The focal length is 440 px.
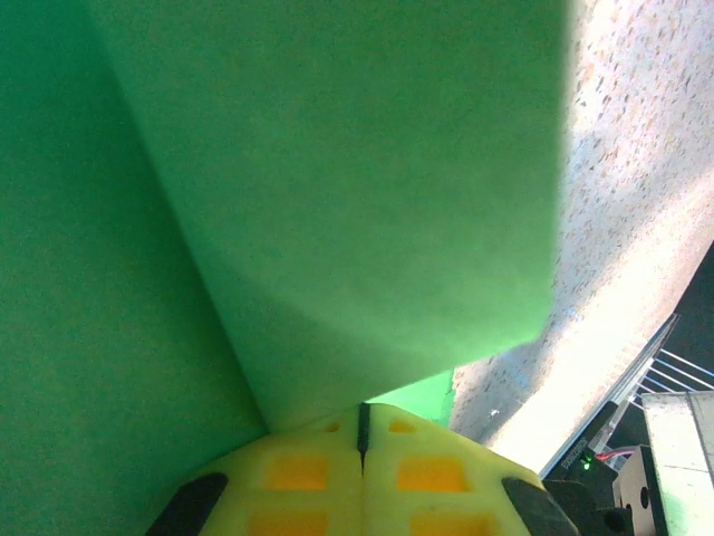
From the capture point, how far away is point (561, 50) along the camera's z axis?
0.286ft

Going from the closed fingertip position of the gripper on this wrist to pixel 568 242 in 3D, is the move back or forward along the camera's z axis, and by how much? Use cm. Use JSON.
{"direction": "forward", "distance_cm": 4.9}

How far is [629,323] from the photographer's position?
0.32 m

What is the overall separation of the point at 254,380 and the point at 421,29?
5.8 cm

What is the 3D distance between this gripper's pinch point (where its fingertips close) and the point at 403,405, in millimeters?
15

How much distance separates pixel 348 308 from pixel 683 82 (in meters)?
0.16

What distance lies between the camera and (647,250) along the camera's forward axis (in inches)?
9.48

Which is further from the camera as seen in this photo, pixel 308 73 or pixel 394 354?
pixel 394 354

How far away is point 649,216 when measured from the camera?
207 mm

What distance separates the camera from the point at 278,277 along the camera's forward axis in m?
0.06

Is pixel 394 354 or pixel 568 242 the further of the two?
pixel 568 242

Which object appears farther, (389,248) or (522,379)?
(522,379)

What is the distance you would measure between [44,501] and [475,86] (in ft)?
0.28

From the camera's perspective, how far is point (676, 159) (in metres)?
0.20

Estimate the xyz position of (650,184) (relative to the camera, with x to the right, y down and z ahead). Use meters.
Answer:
(0.125, -0.035, 0.183)

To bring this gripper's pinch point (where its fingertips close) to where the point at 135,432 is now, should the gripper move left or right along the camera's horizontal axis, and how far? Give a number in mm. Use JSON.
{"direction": "left", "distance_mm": 31}

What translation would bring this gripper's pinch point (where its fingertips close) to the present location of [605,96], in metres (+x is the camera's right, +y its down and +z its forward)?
(0.063, -0.078, 0.018)

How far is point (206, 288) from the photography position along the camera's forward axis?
0.06 metres

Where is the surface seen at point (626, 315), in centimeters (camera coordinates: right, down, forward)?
(18.3, 3.3, 29.2)

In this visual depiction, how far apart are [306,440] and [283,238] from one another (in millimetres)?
35

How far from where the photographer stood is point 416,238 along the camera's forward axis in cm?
7.9

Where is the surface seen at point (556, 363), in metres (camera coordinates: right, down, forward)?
(0.096, 0.046, 0.208)

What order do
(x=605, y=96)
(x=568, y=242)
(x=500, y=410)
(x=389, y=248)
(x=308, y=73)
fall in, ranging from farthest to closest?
1. (x=500, y=410)
2. (x=568, y=242)
3. (x=605, y=96)
4. (x=389, y=248)
5. (x=308, y=73)

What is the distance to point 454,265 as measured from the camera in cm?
9.2

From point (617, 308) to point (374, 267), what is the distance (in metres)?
0.24

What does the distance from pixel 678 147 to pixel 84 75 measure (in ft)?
0.74

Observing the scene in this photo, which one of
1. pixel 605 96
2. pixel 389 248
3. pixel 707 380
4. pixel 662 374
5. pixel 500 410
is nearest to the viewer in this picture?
pixel 389 248
